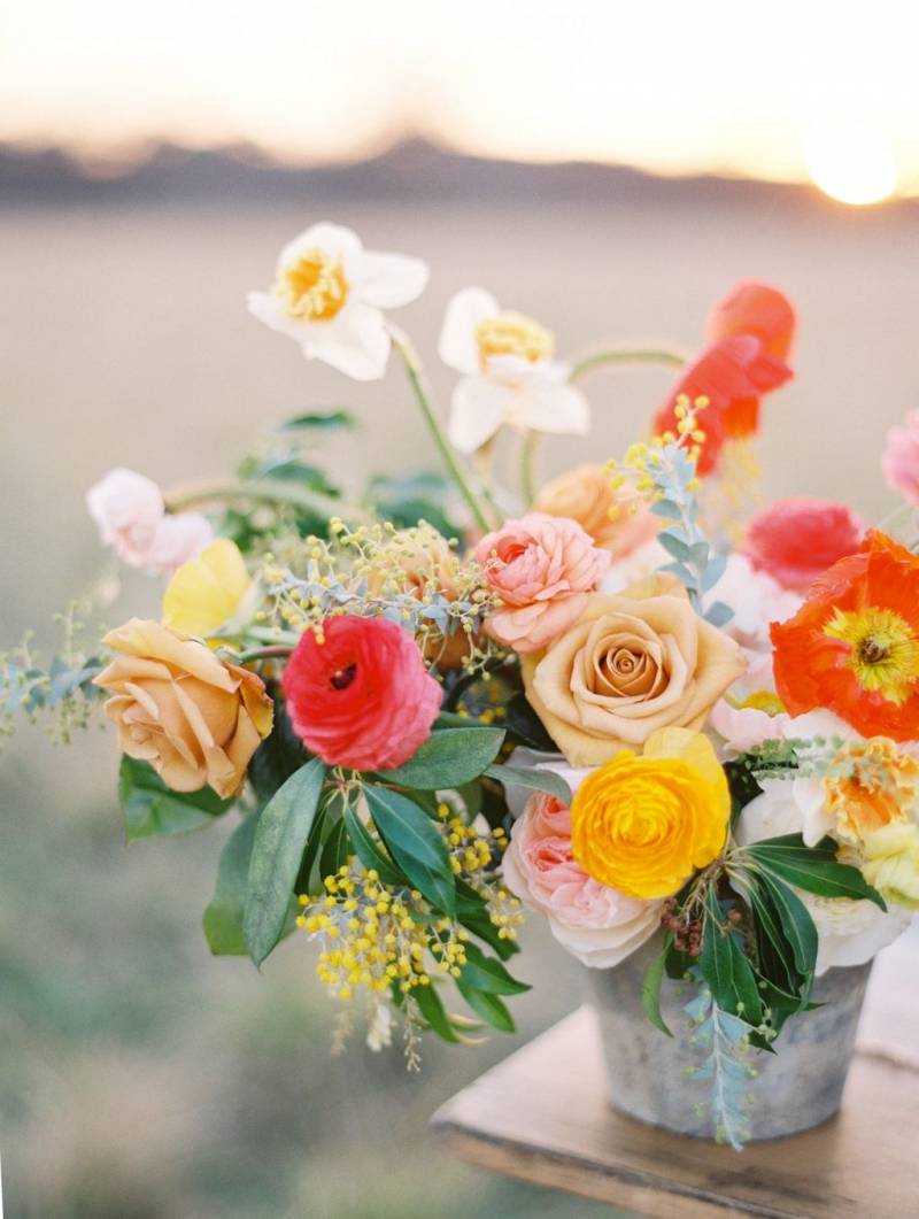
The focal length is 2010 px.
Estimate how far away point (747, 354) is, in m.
0.983
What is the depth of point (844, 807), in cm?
84.1
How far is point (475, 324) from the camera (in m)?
1.063
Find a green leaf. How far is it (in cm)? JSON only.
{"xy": [279, 856], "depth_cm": 85.9}
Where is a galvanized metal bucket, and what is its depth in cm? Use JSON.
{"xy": [666, 1059], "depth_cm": 95.1}
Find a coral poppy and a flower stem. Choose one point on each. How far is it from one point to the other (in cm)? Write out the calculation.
Coral poppy: at (736, 365), depth: about 98.4 cm
Flower stem: at (262, 495), depth: about 108.2 cm
Difference across the image: about 24.9 cm
Depth difference = 108.2 - 98.4 = 9.8 cm
Distance = sqrt(difference across the image^2 + depth difference^2) = sqrt(24.9^2 + 9.8^2) = 26.8 cm
